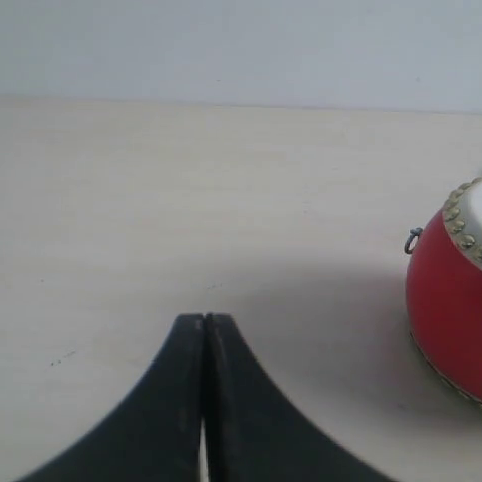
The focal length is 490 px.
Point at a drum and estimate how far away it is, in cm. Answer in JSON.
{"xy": [468, 265], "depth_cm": 26.7}
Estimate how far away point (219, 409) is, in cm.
8.0
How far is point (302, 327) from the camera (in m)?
0.349
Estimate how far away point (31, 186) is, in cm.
49.7
